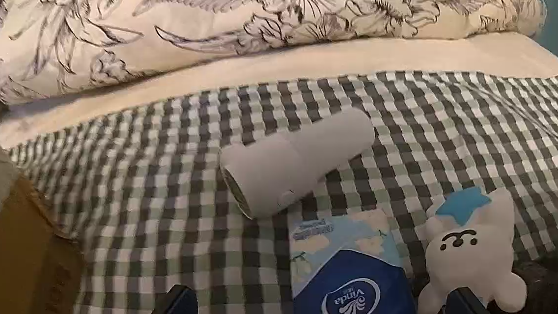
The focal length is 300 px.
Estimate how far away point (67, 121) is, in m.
0.26
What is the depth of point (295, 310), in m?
0.12
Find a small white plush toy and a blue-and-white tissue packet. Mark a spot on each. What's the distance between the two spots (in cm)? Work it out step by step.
Small white plush toy: at (469, 230), depth ~ 12.7 cm
Blue-and-white tissue packet: at (355, 310), depth ~ 12.0 cm
Offset across the image ~ 6.3 cm
Depth offset = 12.7 - 12.0 = 0.7 cm
Total distance = sqrt(offset across the image**2 + depth offset**2) = sqrt(6.3**2 + 0.7**2) = 6.3 cm
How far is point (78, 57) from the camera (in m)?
0.23
